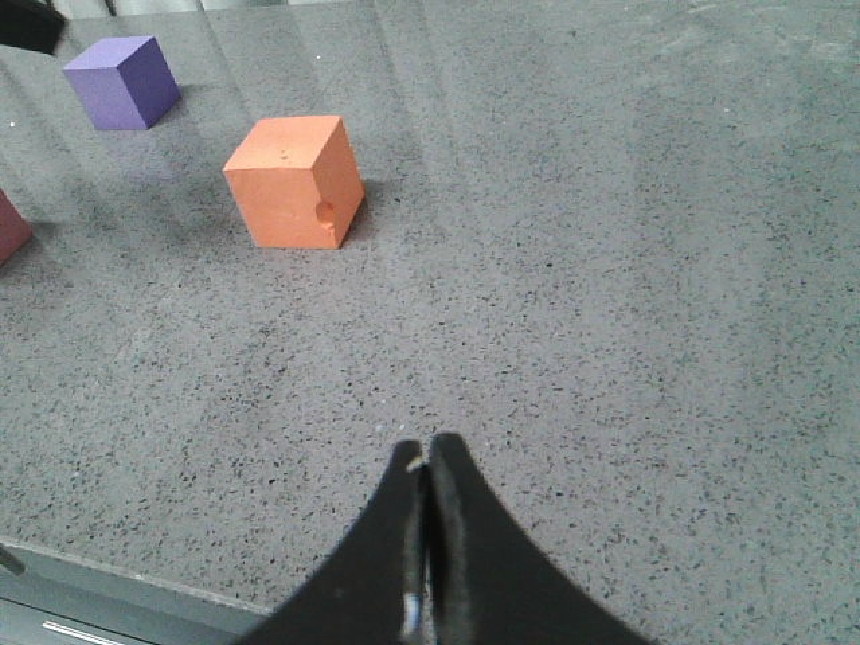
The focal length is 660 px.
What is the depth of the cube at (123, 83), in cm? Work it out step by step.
Actual size ~ 9.2 cm
Opposite edges: (102, 39), (146, 128)
Apparent size = sqrt((146 - 102)**2 + (128 - 39)**2) = 99 px
Depth = focal length * actual size / apparent size = 660 * 9.2 / 99 = 61.3 cm
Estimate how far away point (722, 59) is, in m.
0.512
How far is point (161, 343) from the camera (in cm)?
39.4
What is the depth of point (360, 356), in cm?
35.8
